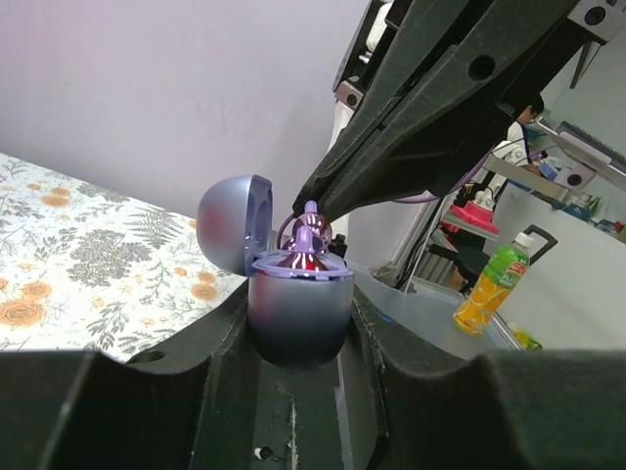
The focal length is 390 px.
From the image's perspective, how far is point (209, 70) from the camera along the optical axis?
2.275ft

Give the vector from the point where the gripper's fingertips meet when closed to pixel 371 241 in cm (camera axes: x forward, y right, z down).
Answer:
(69.8, 14.7, -1.2)

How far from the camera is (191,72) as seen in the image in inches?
27.32

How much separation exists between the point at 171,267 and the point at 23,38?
49.5cm

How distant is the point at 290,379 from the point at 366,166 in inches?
15.31

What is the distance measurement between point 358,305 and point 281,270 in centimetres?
3.3

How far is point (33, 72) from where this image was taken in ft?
2.246

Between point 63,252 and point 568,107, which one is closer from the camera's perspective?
point 63,252

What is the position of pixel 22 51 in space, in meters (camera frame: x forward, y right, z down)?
(0.671, -0.501, -0.330)

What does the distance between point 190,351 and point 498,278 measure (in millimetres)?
745

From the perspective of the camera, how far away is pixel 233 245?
8.9cm

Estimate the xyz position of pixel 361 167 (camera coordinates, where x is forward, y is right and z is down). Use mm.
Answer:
(134, 20, -25)

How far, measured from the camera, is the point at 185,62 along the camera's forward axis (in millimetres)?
686

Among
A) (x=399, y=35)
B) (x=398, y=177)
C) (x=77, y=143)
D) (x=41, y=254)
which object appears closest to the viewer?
(x=399, y=35)

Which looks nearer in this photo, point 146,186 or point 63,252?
point 63,252

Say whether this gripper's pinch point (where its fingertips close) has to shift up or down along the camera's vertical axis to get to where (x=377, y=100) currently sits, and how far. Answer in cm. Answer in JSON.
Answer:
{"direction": "up", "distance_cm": 6.7}

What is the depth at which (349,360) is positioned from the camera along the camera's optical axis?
4.48 inches

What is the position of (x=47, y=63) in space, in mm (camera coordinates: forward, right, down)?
(679, -462, -314)

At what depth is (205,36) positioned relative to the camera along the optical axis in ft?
2.202

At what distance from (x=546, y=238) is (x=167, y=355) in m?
2.126

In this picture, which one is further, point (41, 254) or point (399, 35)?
point (41, 254)

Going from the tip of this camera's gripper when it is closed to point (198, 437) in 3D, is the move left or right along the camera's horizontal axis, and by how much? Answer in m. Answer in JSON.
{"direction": "left", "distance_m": 0.017}

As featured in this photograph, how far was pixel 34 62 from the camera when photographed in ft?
2.225

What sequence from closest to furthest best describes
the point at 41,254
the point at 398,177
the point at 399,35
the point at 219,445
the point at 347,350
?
1. the point at 219,445
2. the point at 347,350
3. the point at 399,35
4. the point at 398,177
5. the point at 41,254

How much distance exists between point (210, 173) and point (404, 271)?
456 mm

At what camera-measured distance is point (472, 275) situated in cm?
176.9

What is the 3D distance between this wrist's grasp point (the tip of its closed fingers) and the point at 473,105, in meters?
0.101
